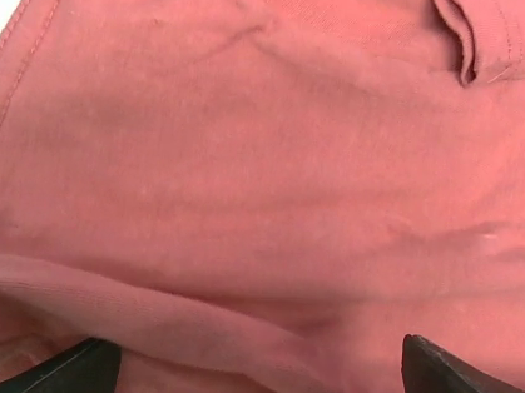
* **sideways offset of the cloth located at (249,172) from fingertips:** Left 3 mm
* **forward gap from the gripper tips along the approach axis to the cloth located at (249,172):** 46 mm
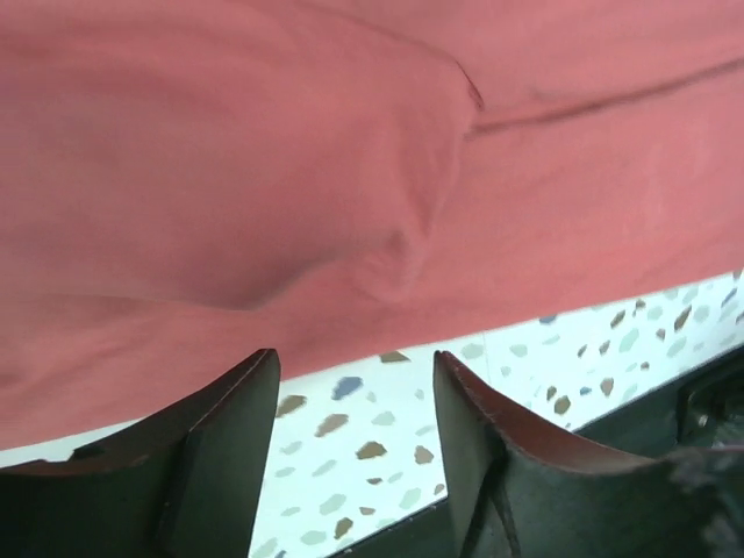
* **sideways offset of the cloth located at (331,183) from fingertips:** Left 12 mm
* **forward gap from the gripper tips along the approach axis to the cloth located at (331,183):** 81 mm
